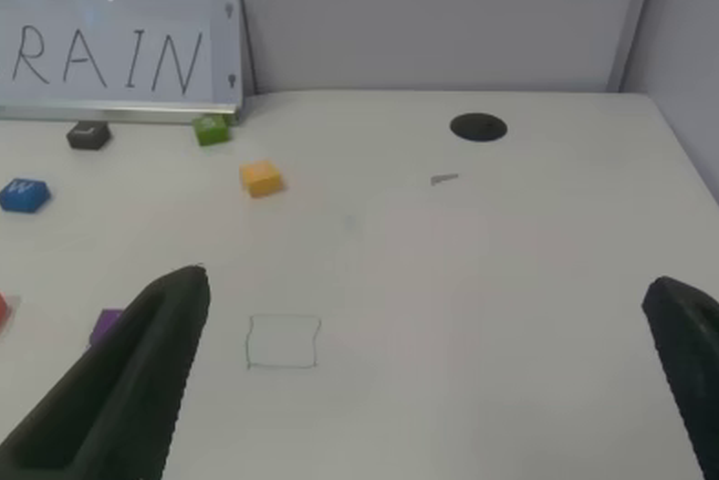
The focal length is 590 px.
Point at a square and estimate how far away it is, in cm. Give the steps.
Location: (281, 334)
Endpoints: (247, 341), (314, 341)
Size in pixels = 314 − 247 = 67 px
Physical size ≈ 4.7 cm
Depth = focal length × physical size ÷ size in pixels = 590 × 4.7 ÷ 67 = 41.4 cm
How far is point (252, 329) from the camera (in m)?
0.419
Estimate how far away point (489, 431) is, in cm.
35.9
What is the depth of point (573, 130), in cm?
60.8
